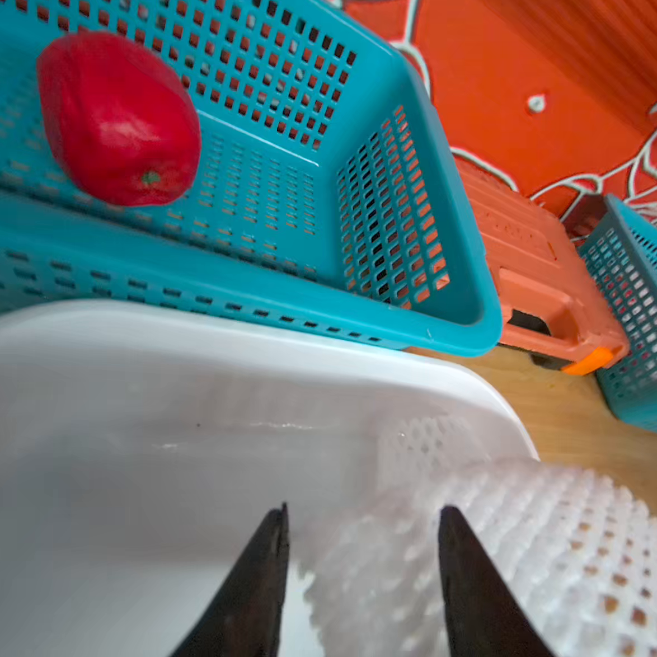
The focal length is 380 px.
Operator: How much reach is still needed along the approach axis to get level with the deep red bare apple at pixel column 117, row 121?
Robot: The remaining forward travel before the fingers are even with the deep red bare apple at pixel column 117, row 121 is 12.8 cm.
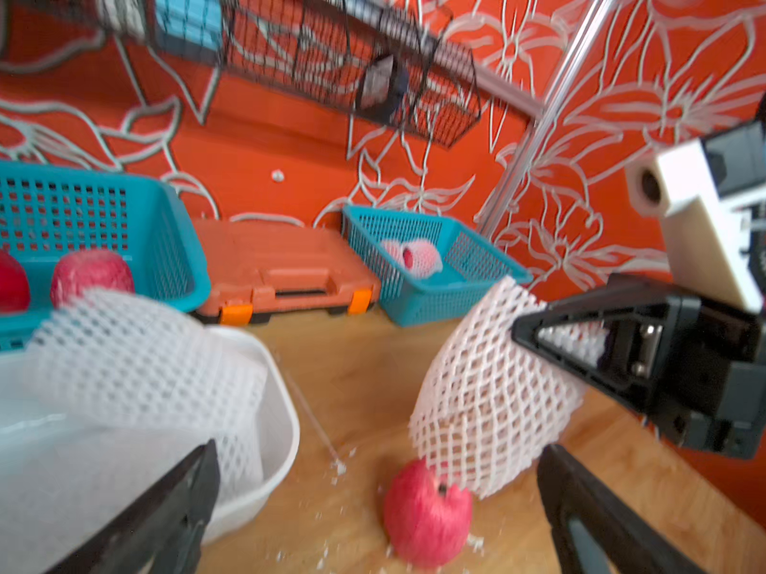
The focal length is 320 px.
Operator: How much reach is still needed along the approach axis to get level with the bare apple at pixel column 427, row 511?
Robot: The remaining forward travel before the fingers are even with the bare apple at pixel column 427, row 511 is 8.8 cm.
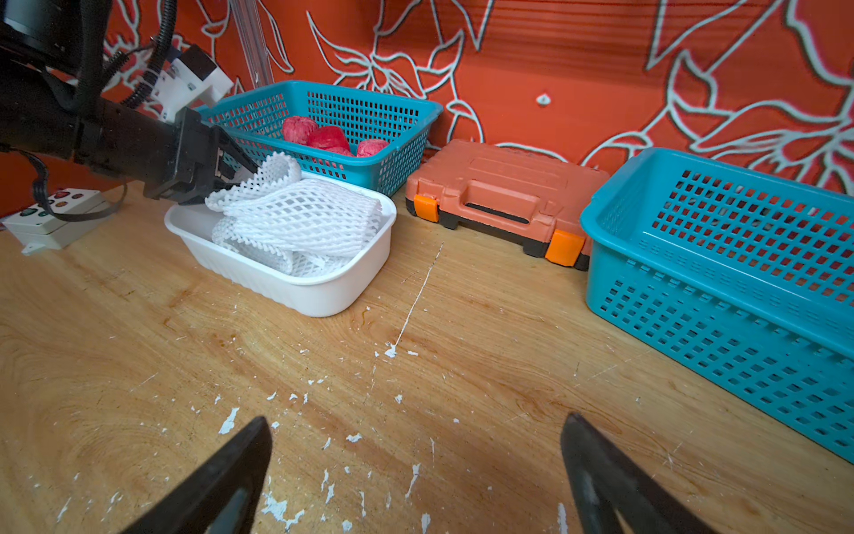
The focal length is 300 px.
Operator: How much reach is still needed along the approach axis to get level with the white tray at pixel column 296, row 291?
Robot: The remaining forward travel before the fingers are even with the white tray at pixel column 296, row 291 is 17.8 cm.
